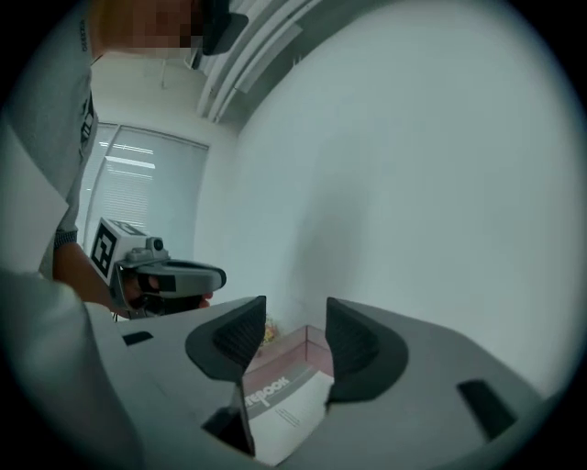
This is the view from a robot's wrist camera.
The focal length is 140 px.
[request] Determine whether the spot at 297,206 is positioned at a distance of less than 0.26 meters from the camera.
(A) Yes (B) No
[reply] B
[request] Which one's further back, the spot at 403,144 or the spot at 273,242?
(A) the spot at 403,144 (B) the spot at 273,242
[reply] B
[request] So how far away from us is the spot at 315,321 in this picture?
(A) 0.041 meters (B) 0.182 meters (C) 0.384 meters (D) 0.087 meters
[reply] C
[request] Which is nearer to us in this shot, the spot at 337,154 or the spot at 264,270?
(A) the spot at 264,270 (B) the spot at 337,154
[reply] B
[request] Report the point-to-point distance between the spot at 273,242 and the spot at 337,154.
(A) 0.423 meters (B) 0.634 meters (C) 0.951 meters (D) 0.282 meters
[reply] A
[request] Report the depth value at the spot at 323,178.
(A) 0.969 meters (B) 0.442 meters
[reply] B
